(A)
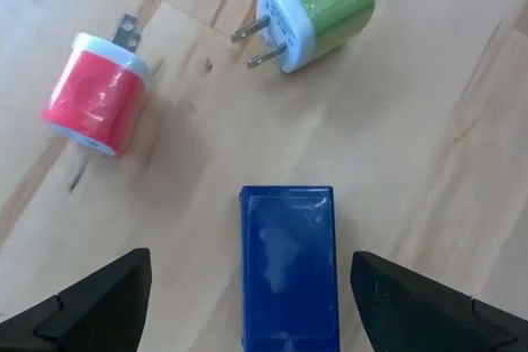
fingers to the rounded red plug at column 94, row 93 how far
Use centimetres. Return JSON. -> {"result_cm": 8.0}
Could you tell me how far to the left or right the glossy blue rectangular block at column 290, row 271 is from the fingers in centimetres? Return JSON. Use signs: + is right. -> {"right_cm": 1.5}
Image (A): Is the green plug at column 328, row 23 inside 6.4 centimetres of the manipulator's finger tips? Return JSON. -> {"result": false}
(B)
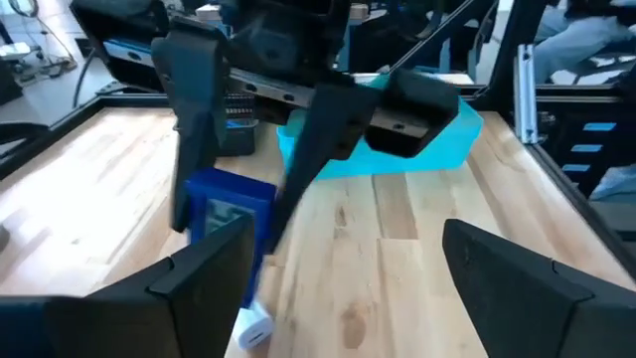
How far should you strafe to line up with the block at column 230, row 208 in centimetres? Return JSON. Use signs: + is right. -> {"right_cm": -4.6}
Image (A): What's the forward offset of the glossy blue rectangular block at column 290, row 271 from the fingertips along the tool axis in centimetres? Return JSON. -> {"result_cm": 1.6}
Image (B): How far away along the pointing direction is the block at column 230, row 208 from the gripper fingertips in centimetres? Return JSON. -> {"result_cm": 2.3}
